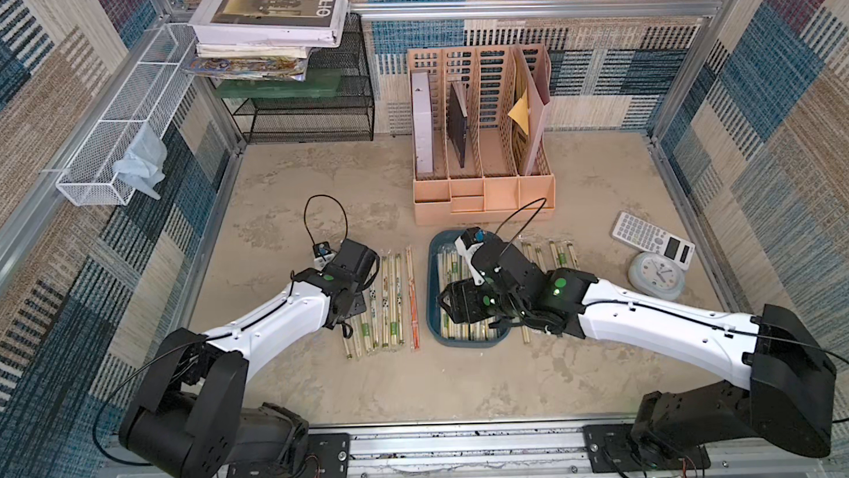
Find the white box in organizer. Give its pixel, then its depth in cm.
(421, 85), 104.8 cm
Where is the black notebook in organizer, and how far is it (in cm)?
(456, 113), 103.9 cm
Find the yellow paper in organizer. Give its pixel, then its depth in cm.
(519, 113), 90.6 cm
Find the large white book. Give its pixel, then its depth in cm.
(280, 13), 85.0 cm
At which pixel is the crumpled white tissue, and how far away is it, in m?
(140, 167), 0.673 m
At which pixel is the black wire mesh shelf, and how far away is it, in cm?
(349, 117), 122.1 cm
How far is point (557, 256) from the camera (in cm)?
99.8
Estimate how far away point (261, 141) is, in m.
1.278
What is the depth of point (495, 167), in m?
1.149
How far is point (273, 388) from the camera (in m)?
0.830
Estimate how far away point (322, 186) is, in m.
1.147
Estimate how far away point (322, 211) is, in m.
1.084
